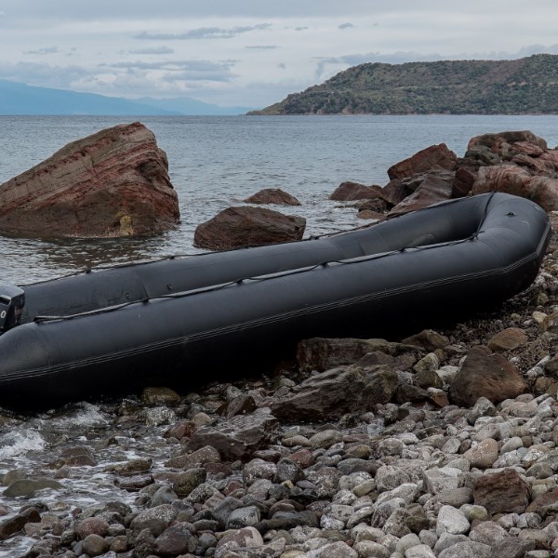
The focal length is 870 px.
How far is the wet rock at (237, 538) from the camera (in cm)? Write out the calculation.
Opposite edges: (218, 542), (263, 541)
True span ≈ 26.1 cm
Span in the image = sqrt((263 - 218)^2 + (542 - 541)^2) = 45 px
Distance from the camera = focal length * true span / span in the image = 870 * 26.1 / 45 = 504.6 cm
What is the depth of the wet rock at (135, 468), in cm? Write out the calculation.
Opposite edges: (112, 471), (152, 463)
True span ≈ 31.6 cm
Span in the image = sqrt((152 - 112)^2 + (471 - 463)^2) = 41 px
Distance from the camera = focal length * true span / span in the image = 870 * 31.6 / 41 = 670.5 cm
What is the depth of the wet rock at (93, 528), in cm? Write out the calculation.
Opposite edges: (73, 529), (109, 524)
True span ≈ 22.6 cm
Span in the image = sqrt((109 - 73)^2 + (529 - 524)^2) = 36 px
Distance from the camera = focal length * true span / span in the image = 870 * 22.6 / 36 = 546.2 cm
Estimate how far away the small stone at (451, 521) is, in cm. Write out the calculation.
Opposite edges: (436, 523), (470, 523)
True span ≈ 17.7 cm
Span in the image = 470 - 436 = 34 px
Distance from the camera = focal length * true span / span in the image = 870 * 17.7 / 34 = 452.9 cm
